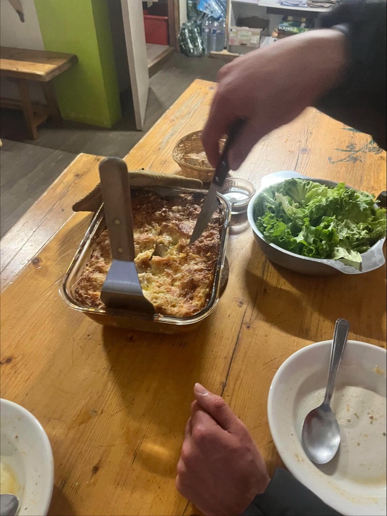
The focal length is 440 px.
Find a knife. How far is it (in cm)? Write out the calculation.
Pixel: (216, 185)
Edge pixels: (192, 242), (240, 119)
Size in pixels = sqrt((240 - 192)**2 + (242 - 119)**2) = 132 px
Physical size ~ 22.1 cm
Distance from the camera = focal length * physical size / size in pixels = 440 * 22.1 / 132 = 73.7 cm
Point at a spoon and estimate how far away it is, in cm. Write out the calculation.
Pixel: (323, 413)
Edge pixels: (315, 463), (342, 319)
Size in pixels = sqrt((342 - 315)**2 + (463 - 319)**2) = 147 px
Physical size ~ 18.9 cm
Distance from the camera = focal length * physical size / size in pixels = 440 * 18.9 / 147 = 56.6 cm
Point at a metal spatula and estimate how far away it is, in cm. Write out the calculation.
Pixel: (120, 241)
Edge pixels: (112, 157), (127, 309)
Size in pixels = sqrt((127 - 112)**2 + (309 - 157)**2) = 153 px
Physical size ~ 19.5 cm
Distance from the camera = focal length * physical size / size in pixels = 440 * 19.5 / 153 = 56.1 cm
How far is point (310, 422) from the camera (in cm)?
57.4
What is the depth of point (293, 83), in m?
0.471
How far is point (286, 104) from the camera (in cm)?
48.7
